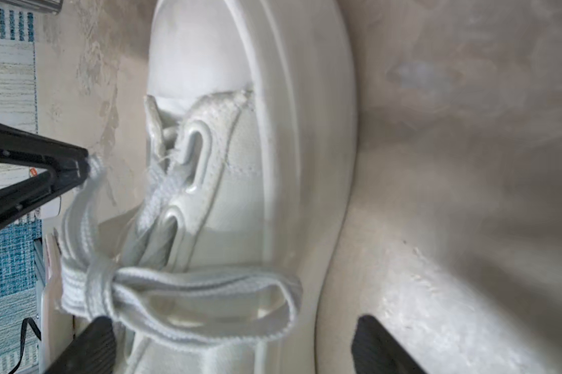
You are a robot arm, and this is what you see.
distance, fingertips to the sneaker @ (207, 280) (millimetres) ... 17
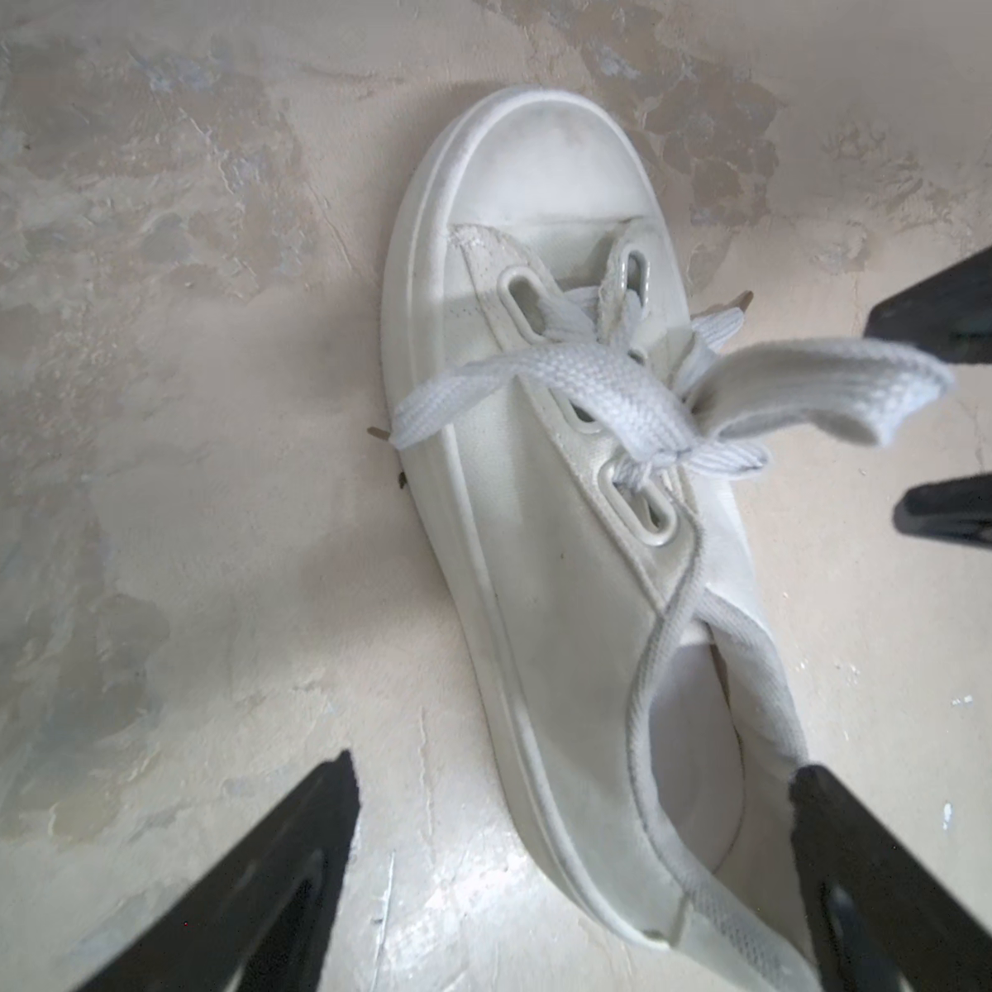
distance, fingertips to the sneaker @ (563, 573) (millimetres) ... 51
